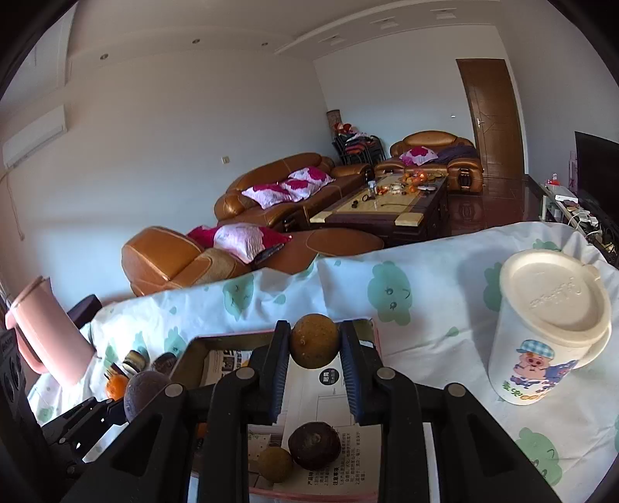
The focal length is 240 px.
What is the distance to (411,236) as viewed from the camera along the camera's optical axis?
127.1 cm

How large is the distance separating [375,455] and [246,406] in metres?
0.130

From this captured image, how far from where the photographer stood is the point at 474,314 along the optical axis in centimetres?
19.0

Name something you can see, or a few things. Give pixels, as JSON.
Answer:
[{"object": "matte lidded cup", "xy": [549, 333]}]

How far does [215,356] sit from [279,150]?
3.494m

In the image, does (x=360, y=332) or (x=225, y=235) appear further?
(x=225, y=235)

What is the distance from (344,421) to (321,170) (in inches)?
129.09

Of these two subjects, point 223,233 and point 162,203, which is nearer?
point 223,233

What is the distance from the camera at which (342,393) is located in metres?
0.190

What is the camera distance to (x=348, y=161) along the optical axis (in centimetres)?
376.7

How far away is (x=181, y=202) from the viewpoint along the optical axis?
2241 mm

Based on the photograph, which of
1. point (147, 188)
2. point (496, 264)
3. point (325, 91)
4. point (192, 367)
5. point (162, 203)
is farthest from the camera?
point (325, 91)

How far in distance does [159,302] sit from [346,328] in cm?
31.9

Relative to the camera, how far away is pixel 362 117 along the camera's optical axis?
3676mm

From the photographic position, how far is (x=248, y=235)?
4.483 ft

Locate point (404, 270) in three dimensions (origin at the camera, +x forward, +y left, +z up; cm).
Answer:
(22.7, -9.3, -0.4)

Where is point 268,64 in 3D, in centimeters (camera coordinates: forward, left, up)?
(273.2, 69.7, 324.5)

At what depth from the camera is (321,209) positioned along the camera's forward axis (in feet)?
8.101
